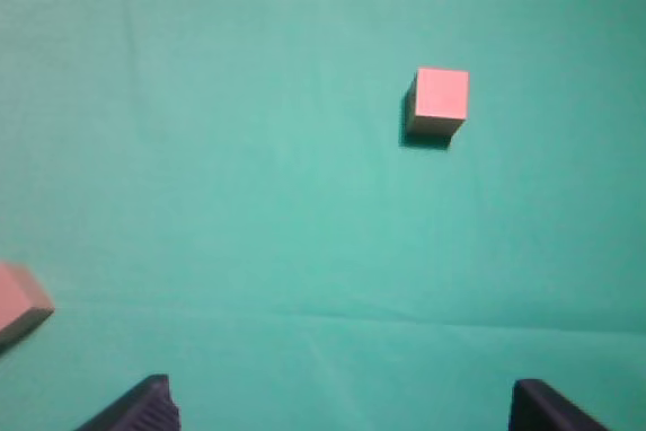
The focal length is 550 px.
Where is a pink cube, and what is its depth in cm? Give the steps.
Pixel: (17, 304)
Opposite edges: (18, 265), (18, 337)
Size in the image = 337 - 265 = 72 px
True size: about 4.1 cm
Depth = focal length * true size / size in the image = 550 * 4.1 / 72 = 31.3 cm
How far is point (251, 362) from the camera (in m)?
0.323
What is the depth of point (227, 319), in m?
0.325
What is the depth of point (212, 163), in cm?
33.9
